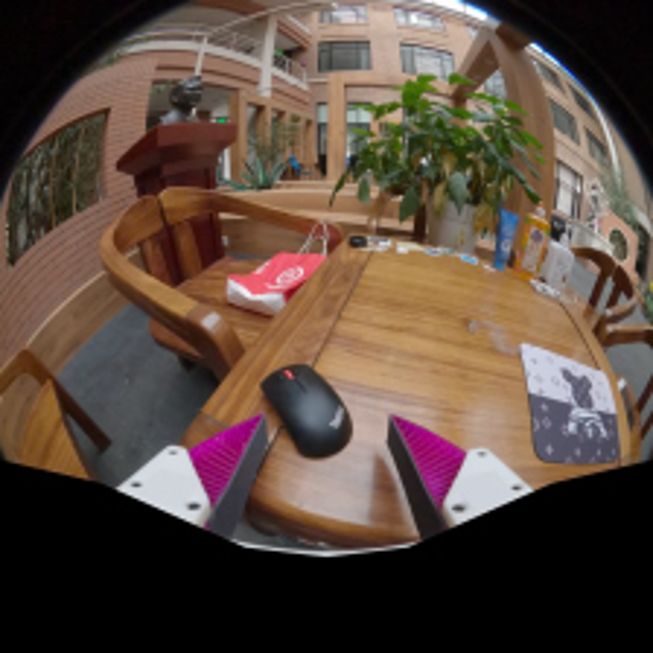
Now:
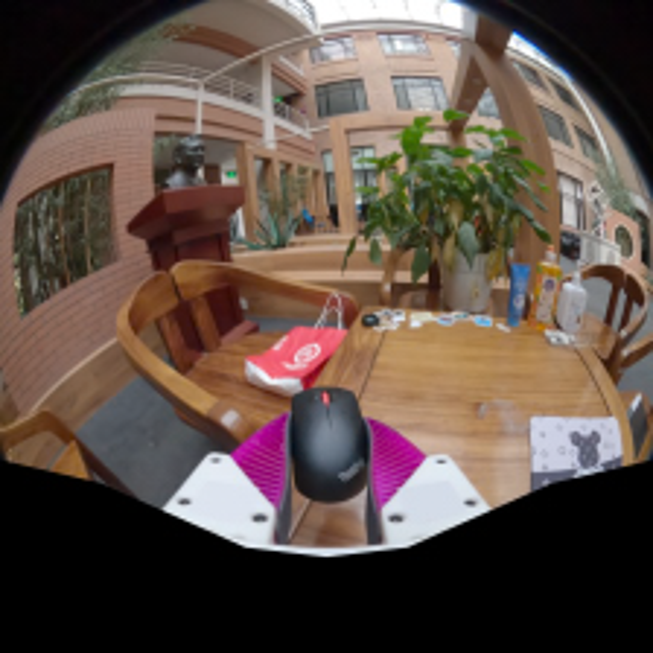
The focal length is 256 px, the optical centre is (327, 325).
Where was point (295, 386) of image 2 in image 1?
[278, 301]
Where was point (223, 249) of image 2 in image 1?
[209, 183]
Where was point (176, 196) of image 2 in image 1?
[169, 130]
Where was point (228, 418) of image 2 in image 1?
[209, 320]
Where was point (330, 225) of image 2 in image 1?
[317, 174]
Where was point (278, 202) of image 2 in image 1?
[267, 147]
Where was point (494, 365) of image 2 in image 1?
[480, 293]
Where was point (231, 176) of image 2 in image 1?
[222, 121]
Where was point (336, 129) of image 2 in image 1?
[335, 83]
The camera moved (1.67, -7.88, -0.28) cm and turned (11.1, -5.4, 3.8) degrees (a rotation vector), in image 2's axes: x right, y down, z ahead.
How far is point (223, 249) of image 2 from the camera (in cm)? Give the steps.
Same point in image 1: (209, 183)
Lens distortion: too large to triangulate
Depth by eye ≈ 151.5 cm
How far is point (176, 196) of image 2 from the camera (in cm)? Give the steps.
Same point in image 1: (169, 130)
Lens distortion: too large to triangulate
Depth by eye ≈ 99.9 cm
